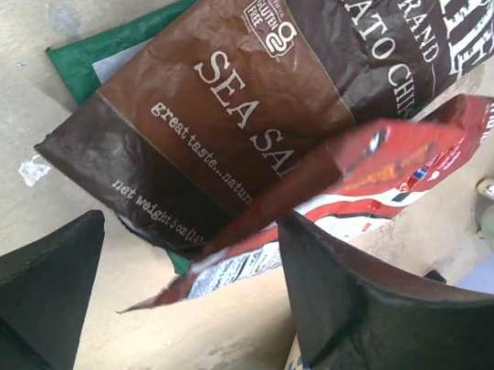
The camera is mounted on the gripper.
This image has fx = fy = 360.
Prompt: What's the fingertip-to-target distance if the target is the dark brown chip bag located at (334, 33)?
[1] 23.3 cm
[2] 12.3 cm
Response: 2

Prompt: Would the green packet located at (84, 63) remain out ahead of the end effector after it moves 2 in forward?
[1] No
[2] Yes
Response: 2

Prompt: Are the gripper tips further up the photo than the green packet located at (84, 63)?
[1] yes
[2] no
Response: 2

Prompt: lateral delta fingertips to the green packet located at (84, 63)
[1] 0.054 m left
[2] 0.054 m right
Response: 1

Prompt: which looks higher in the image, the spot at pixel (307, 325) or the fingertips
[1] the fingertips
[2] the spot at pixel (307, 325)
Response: 1

